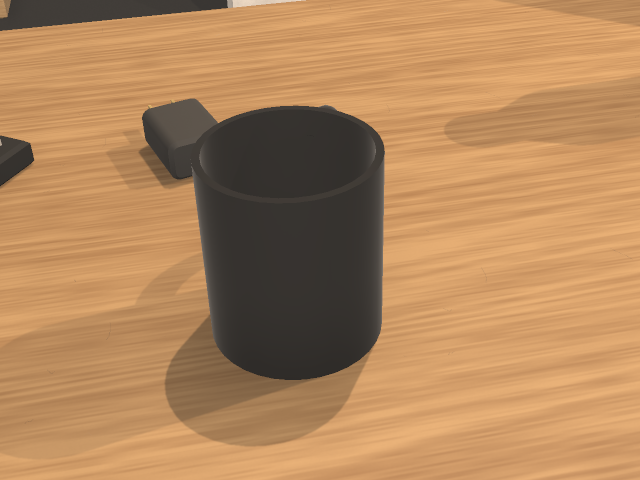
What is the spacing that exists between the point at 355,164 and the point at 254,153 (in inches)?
1.54

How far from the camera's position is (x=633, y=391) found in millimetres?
324

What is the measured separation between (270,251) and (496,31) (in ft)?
1.131

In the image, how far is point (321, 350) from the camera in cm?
32.7

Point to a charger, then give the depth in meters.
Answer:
(176, 133), 0.444 meters

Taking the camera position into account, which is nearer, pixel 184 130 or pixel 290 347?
pixel 290 347

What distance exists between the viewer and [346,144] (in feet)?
1.116

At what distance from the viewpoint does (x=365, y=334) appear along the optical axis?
0.338 metres

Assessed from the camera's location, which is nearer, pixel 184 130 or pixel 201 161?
pixel 201 161

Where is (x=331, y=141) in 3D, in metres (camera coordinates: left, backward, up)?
(-0.004, -0.344, 0.037)

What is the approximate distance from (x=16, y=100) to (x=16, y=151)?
0.086 meters

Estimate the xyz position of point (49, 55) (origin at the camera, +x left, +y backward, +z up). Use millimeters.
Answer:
(171, -576, 116)

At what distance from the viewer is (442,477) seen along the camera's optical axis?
295 mm

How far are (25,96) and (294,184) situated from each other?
24.2 centimetres

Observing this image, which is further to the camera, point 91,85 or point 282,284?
point 91,85

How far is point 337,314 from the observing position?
32.1 cm

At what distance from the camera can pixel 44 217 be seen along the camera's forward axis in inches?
16.76

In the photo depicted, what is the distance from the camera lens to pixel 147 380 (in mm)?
335
